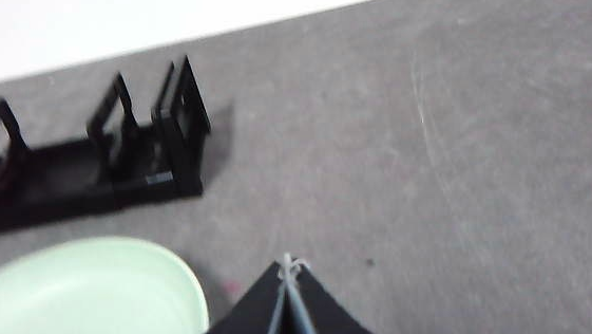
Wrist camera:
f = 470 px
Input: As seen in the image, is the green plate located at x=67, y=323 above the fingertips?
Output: no
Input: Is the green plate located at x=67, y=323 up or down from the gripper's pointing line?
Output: down
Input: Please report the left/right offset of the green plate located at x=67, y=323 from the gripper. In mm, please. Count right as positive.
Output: -143
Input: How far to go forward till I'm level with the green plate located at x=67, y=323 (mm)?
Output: 138
